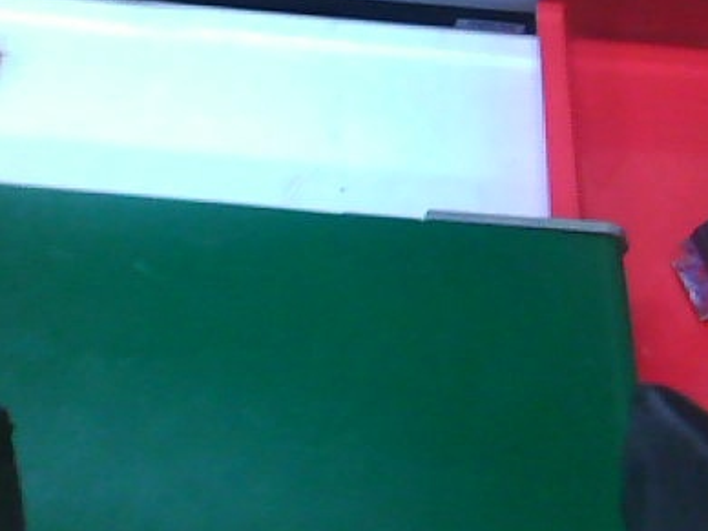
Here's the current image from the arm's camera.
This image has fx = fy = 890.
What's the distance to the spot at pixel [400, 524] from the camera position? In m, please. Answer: around 0.288 meters
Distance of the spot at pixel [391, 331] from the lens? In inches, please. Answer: around 12.6 inches
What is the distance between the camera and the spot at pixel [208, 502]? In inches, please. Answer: around 11.4 inches
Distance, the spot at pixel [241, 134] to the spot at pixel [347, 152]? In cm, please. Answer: around 5.4 centimeters
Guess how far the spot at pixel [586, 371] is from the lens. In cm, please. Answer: around 31.6 centimeters
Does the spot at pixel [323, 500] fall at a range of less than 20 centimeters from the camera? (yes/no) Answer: no
